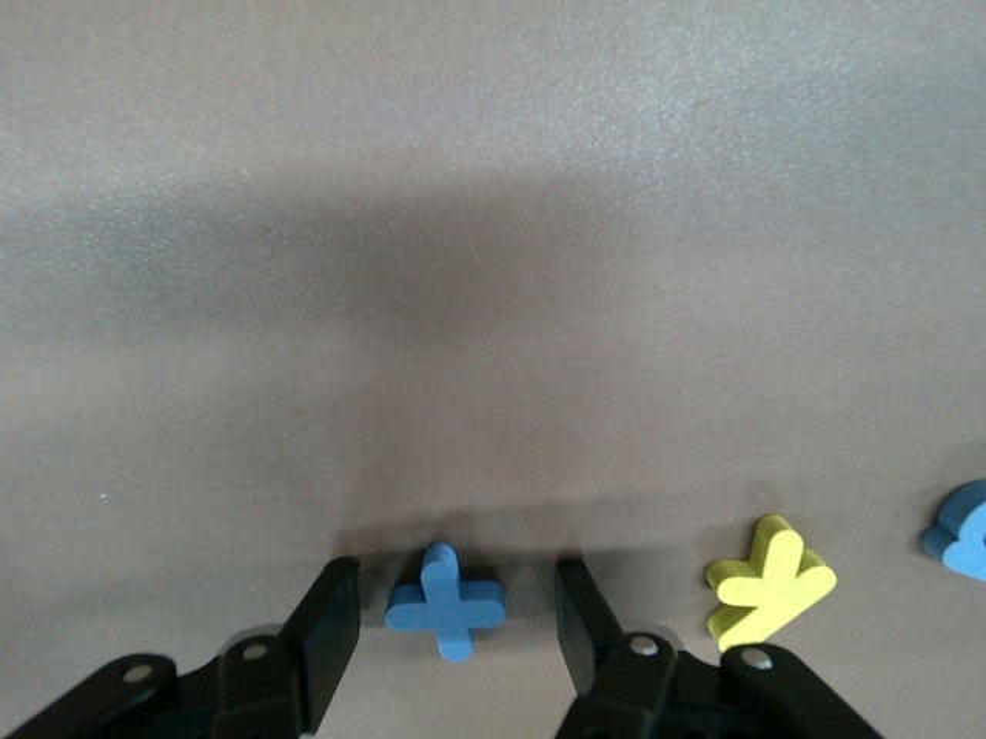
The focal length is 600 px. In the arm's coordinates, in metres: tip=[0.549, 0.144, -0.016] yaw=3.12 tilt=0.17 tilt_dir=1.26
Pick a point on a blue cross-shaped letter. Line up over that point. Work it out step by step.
Blue cross-shaped letter: pixel (446, 602)
Going straight down, the gripper lands at: (457, 588)
Error right in the picture: about -0.001 m
Error up in the picture: about 0.009 m (as if seen from straight overhead; perspective puts the point's pixel below the landing spot)
Picture right, in the arm's axes = (cos(yaw), sin(yaw)) = (cos(3.12), sin(3.12)) = (-1.000, 0.022)
Picture up, in the arm's axes = (-sin(yaw), cos(yaw)) = (-0.022, -1.000)
Move = error right * picture right + error up * picture up = -0.001 * (-1.000, 0.022) + 0.009 * (-0.022, -1.000) = (0.001, -0.009) m
Goal = tip + move = (0.549, 0.144) + (0.001, -0.009) = (0.550, 0.135) m
Distance to move = sqrt(0.001^2 + (-0.009)^2) = 0.009 m
Already lined up (within 0.02 m)? 0.009 < 0.02, so yes
